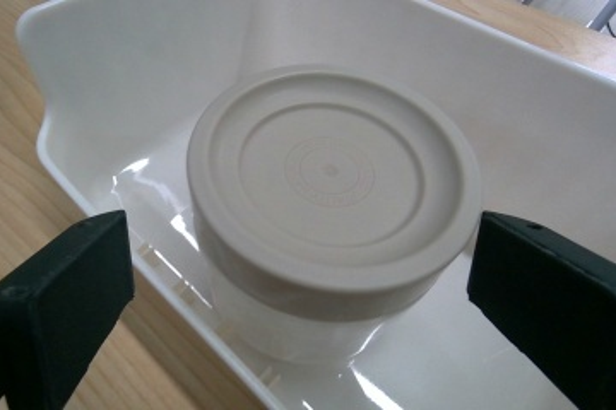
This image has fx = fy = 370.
Looking at the tray and the round white plastic lid, the camera sits closer to the round white plastic lid.
The physical width of the round white plastic lid comes out to 8 centimetres.
